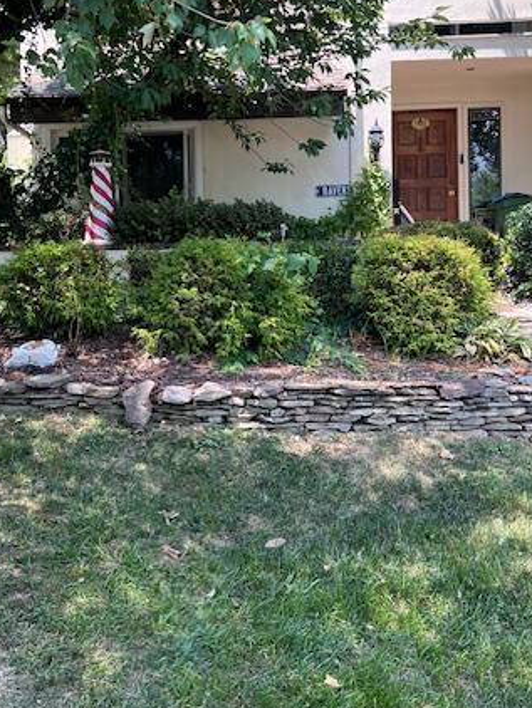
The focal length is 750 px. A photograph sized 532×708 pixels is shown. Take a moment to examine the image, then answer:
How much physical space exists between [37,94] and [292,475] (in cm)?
762

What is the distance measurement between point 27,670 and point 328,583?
1.39 m

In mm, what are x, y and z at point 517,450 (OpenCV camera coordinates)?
(1706, 644, 5271)

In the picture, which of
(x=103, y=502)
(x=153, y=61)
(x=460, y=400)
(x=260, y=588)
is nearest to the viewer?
(x=260, y=588)

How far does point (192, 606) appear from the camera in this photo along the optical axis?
3.32 m

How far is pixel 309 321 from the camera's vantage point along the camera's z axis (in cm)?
676

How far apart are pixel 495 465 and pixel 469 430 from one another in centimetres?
58

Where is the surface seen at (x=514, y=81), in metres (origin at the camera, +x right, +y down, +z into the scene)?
(4.20, -4.62, 12.52)

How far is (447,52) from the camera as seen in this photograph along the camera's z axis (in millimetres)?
10784

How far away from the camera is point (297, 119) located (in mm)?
11002

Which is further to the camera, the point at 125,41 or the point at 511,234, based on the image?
the point at 511,234

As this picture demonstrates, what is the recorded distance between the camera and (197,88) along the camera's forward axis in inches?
349

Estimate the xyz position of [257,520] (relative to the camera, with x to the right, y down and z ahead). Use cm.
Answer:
(-5, 91, 423)

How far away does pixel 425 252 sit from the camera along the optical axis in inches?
245

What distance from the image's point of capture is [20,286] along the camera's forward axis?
21.1 feet

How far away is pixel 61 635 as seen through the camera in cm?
303

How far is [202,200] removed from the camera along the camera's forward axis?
1034 centimetres

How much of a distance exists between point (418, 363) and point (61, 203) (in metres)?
6.02

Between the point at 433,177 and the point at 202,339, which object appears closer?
the point at 202,339

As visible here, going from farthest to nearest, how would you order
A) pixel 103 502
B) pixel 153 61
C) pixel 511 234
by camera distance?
pixel 511 234, pixel 153 61, pixel 103 502

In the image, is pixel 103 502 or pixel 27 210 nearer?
pixel 103 502

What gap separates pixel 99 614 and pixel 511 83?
11951mm

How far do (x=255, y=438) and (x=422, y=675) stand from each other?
8.34 feet
